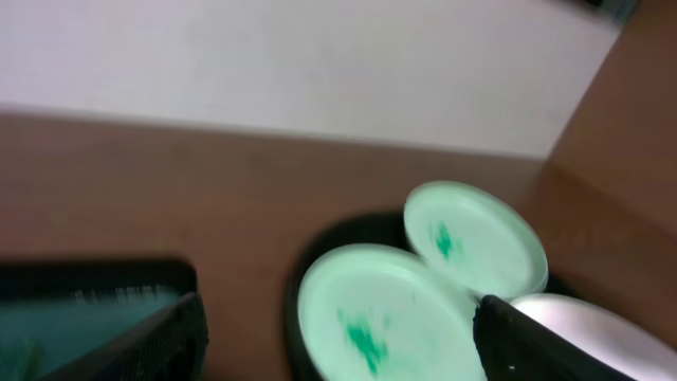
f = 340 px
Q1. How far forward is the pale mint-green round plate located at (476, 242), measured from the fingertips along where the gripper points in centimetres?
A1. 31.3

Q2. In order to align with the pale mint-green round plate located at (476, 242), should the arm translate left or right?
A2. right

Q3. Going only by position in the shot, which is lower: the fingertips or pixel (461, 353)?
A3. pixel (461, 353)

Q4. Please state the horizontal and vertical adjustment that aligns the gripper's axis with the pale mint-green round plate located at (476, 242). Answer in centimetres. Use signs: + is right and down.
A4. (18.2, 19.3)

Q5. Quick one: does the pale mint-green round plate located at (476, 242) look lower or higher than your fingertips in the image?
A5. higher

